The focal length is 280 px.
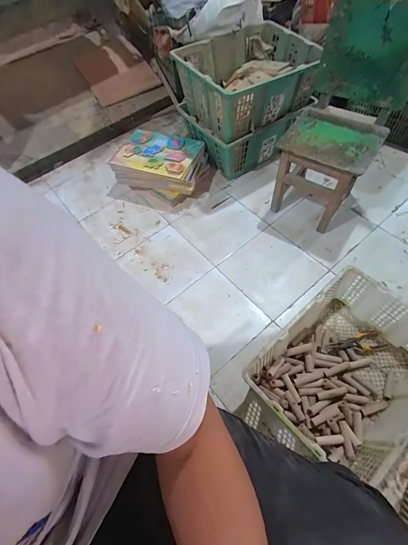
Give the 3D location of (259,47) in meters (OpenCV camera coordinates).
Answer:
(0.250, -1.017, 1.281)

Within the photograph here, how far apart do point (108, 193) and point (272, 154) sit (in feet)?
2.631

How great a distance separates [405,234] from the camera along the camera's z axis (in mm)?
1100

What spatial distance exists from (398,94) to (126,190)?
108.2 cm

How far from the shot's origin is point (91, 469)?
309 millimetres

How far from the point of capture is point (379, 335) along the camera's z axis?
0.900 m

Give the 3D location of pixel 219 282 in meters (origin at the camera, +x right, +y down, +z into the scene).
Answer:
(0.059, 0.036, 1.058)

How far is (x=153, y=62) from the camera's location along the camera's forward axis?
61.10 inches

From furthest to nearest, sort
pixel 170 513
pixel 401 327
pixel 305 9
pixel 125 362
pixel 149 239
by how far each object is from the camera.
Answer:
pixel 305 9
pixel 149 239
pixel 401 327
pixel 170 513
pixel 125 362

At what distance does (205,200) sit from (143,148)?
0.364m

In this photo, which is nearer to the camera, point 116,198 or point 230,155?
point 230,155

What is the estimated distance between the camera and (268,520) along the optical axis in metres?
0.294

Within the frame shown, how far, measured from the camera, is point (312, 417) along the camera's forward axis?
758 millimetres

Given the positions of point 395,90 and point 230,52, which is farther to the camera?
point 230,52

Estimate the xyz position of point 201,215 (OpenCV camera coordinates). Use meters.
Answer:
(-0.010, -0.248, 1.223)

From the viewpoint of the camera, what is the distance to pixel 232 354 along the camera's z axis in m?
0.906

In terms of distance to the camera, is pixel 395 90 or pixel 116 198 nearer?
pixel 395 90

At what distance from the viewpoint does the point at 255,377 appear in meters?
0.792

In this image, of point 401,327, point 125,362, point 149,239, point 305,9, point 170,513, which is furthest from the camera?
point 305,9

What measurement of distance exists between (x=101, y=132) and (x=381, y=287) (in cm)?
150.2

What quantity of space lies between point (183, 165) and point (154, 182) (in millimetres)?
149

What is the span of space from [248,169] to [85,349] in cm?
134.3

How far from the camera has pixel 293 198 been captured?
1.227 m
